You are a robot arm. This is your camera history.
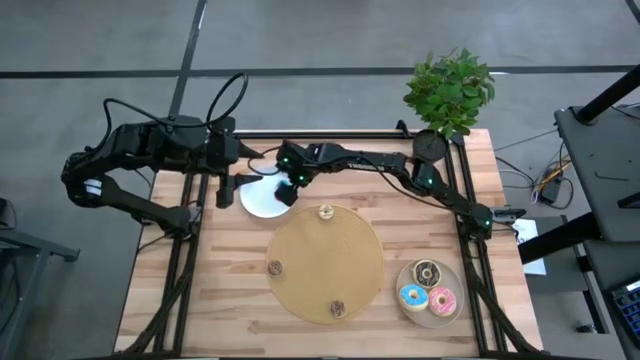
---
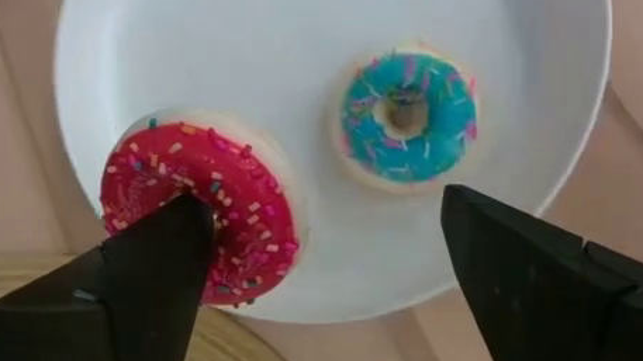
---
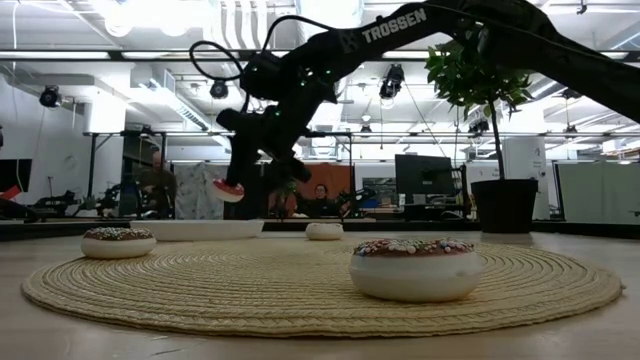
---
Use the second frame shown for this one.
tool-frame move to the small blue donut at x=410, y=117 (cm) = right by 2.7, then up by 0.8, then forward by 4.7
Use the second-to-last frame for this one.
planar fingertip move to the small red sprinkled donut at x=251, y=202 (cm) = left by 1.9, then up by 0.9
